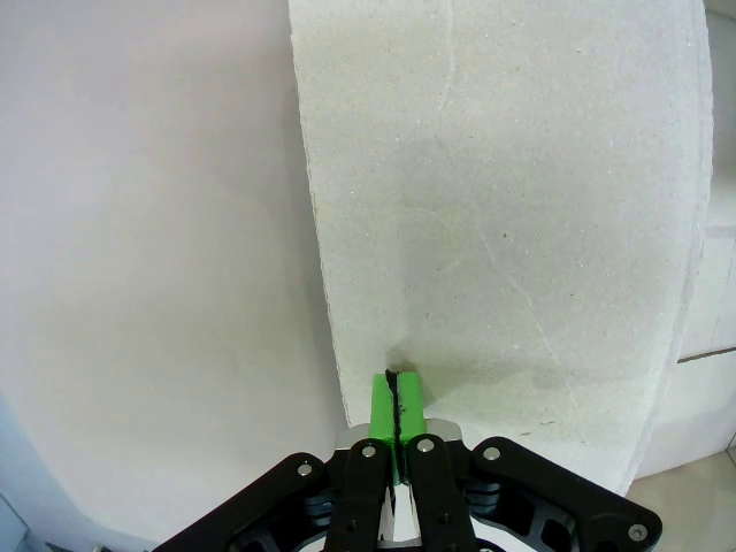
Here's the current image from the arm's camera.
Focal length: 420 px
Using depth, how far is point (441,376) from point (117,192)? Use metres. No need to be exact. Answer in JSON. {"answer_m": 0.19}
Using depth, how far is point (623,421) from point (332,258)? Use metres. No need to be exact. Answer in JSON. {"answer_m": 0.14}
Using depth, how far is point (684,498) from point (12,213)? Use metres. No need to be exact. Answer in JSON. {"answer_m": 0.55}
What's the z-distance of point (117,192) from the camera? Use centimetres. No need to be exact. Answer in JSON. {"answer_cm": 20}
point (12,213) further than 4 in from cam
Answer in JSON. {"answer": true}
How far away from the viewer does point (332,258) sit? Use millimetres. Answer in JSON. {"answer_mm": 147}
